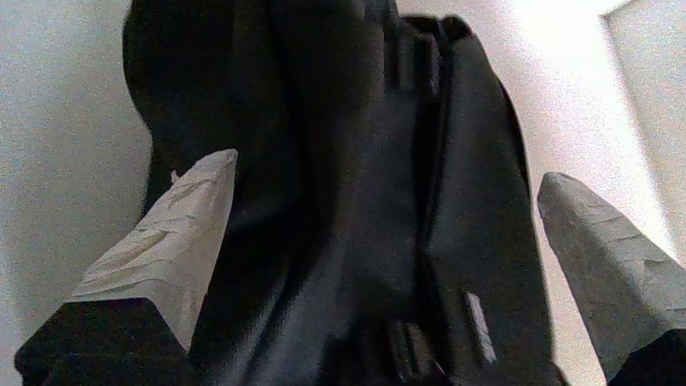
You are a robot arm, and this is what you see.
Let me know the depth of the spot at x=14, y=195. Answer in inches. Roughly 7.9 in.
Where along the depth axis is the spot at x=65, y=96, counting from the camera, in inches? The depth is 9.0 in.
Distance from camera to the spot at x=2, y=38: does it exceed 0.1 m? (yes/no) yes
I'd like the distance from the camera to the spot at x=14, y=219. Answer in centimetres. It's about 19.7 cm away.
